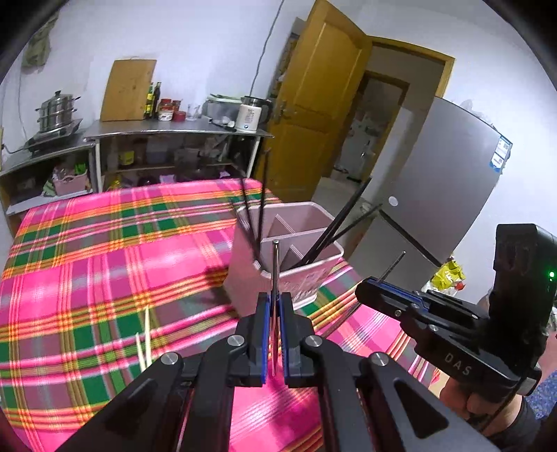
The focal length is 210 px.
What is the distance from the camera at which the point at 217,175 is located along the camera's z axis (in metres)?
1.372

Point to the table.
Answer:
(104, 250)

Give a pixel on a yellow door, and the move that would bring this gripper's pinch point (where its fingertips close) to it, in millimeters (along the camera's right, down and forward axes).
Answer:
[313, 115], offset (306, -1081, 1374)

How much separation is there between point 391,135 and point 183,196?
2.944 metres

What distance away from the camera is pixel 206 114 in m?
1.309

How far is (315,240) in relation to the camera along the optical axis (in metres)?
0.331

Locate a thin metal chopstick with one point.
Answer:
(275,267)

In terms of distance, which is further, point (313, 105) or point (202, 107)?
point (313, 105)

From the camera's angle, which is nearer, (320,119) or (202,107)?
(202,107)

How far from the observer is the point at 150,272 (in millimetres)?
305

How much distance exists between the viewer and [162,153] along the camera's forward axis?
1255 mm

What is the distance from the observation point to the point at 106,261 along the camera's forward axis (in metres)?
0.284

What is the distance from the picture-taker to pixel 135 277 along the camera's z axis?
287 mm

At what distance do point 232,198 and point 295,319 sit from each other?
0.518m

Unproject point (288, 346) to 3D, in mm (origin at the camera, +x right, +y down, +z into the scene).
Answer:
(5, 40, 76)

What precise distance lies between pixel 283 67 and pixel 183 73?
75.7cm

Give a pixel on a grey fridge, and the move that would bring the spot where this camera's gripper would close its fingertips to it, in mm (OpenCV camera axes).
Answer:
[442,181], offset (827, -343, 660)

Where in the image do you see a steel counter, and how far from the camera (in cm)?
(173,130), 93.7 cm

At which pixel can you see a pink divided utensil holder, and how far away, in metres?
(306, 278), 0.294 metres

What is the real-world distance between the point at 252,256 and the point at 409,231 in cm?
106.5

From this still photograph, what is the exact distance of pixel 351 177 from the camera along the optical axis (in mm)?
3656

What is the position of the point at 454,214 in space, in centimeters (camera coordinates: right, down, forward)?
(88.2, -14.1, 77.8)

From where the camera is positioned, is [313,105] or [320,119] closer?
[313,105]
